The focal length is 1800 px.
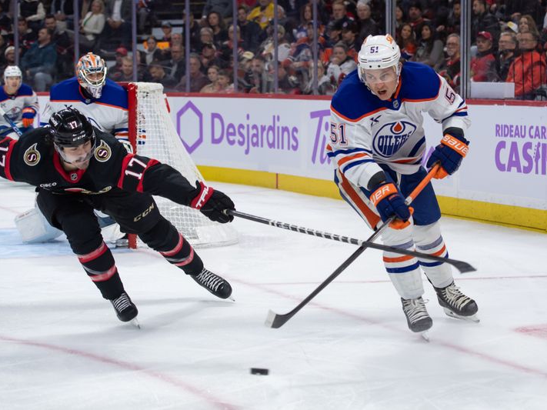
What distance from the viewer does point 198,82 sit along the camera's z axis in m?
17.9

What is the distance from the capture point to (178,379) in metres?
5.42

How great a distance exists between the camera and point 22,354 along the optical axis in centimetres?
602

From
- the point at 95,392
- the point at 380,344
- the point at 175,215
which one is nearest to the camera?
the point at 95,392

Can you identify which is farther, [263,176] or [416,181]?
[263,176]

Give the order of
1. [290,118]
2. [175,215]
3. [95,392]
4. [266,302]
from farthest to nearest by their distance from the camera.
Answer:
1. [290,118]
2. [175,215]
3. [266,302]
4. [95,392]

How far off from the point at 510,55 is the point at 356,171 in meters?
6.23

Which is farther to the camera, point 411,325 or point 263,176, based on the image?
point 263,176

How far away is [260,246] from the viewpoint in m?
10.3

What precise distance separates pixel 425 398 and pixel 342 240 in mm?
1307

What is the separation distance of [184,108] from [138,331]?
36.3 ft

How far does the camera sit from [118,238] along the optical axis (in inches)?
405

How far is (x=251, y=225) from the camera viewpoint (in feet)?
39.2

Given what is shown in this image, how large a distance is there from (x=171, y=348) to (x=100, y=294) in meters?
1.86

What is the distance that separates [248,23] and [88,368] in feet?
38.0

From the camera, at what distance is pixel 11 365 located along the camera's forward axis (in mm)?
5743

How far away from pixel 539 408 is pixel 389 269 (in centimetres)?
154

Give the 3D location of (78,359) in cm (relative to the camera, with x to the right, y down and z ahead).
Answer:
(-63, 50, 587)

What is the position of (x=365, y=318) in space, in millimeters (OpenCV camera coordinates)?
(355, 438, 6932)

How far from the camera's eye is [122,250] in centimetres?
1009

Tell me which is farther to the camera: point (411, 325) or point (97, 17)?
point (97, 17)

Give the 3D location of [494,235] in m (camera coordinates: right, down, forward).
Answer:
(1.33, 0.18, 10.82)

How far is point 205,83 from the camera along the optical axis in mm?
17728
